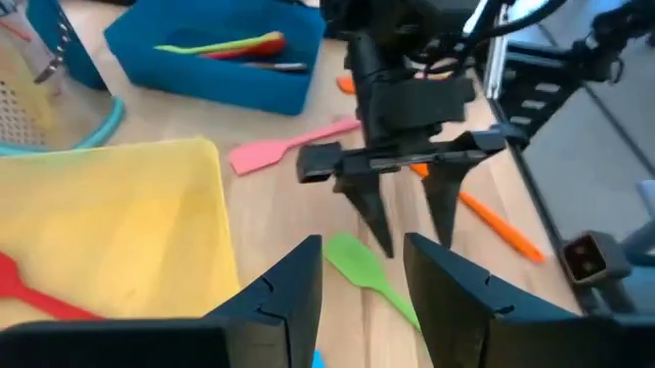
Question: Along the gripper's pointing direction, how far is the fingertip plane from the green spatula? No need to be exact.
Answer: 19 centimetres.

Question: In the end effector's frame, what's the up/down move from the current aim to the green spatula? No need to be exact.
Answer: Down 12 centimetres.

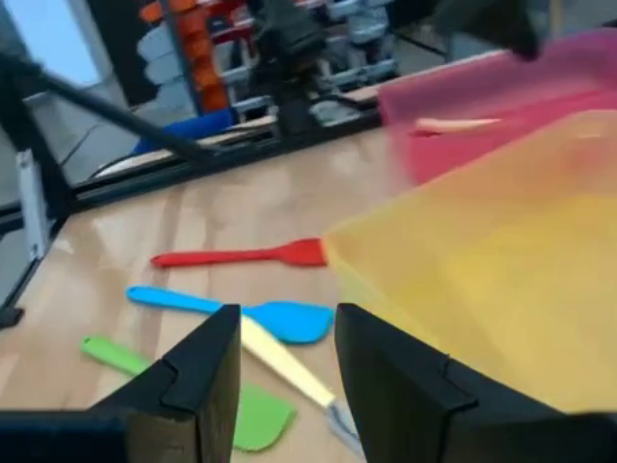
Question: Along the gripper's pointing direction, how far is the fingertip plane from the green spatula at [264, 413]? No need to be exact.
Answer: 13 centimetres.

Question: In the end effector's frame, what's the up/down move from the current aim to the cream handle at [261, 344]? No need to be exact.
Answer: Down 12 centimetres.

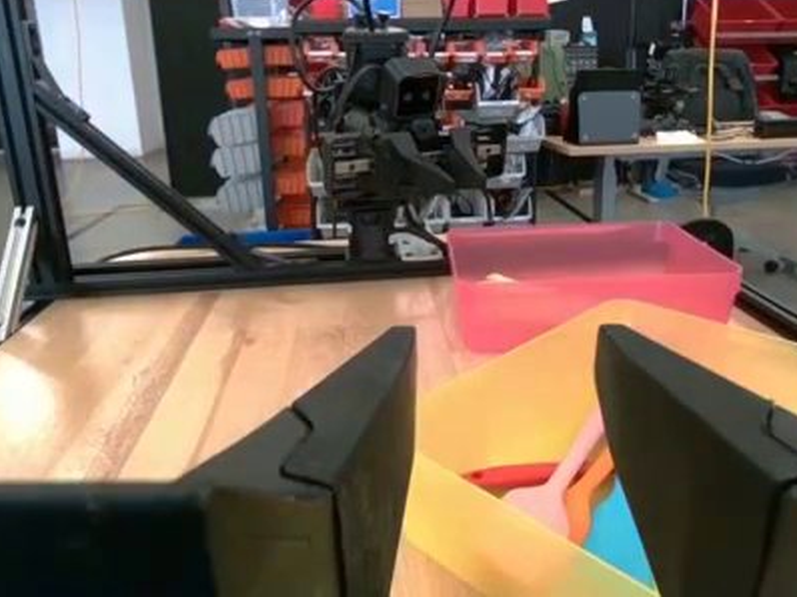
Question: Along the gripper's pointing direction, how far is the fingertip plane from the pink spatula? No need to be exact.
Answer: 19 centimetres.

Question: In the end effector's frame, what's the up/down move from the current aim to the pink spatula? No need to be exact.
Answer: Down 21 centimetres.

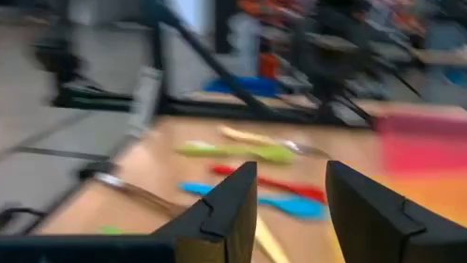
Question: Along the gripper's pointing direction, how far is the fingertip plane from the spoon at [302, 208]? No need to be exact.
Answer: 25 centimetres.

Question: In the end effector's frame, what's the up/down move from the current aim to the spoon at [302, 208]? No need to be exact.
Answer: Down 20 centimetres.

